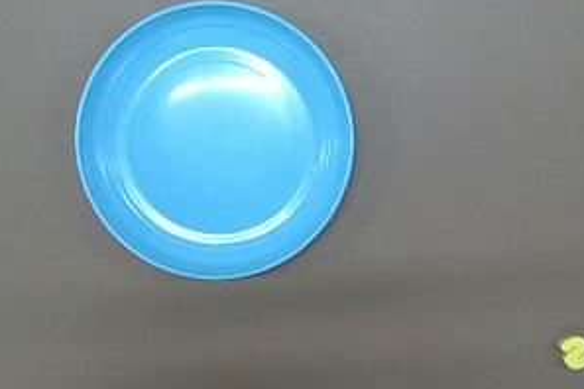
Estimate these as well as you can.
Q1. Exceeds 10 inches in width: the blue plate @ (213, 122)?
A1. No

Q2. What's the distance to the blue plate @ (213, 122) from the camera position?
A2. Approximately 0.558 meters

